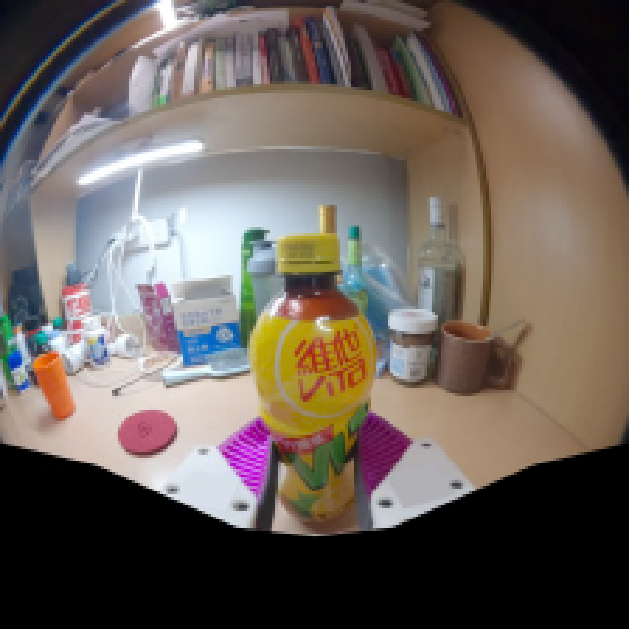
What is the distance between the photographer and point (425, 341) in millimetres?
343

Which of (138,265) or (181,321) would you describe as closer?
(181,321)

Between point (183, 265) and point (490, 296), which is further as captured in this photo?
point (183, 265)

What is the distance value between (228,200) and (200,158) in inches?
6.91

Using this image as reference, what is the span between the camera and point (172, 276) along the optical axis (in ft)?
2.04

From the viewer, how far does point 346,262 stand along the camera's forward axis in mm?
459

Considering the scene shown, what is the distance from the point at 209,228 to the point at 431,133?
0.61 meters

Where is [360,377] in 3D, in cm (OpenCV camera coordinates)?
(1.7, 2.5, 9.0)

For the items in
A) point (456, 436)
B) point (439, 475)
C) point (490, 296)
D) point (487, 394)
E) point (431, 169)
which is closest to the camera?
point (439, 475)

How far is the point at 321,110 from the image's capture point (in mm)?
310

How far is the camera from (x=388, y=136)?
0.41m

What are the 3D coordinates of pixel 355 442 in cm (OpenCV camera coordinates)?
(1.9, 6.3, 10.7)

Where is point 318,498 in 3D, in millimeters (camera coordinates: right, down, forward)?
(2, 106, 110)

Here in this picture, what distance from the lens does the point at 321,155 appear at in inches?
23.77

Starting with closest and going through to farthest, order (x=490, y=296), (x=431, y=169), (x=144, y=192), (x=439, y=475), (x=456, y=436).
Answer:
(x=439, y=475) → (x=456, y=436) → (x=490, y=296) → (x=431, y=169) → (x=144, y=192)

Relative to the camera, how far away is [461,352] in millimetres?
302

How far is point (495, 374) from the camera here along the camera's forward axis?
333mm

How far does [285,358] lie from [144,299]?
51.3cm

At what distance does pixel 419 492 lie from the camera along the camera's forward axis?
0.200 ft

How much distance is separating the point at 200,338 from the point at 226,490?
40.8 cm

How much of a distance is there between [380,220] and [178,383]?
26.23 inches

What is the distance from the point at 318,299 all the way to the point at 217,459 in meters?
0.08
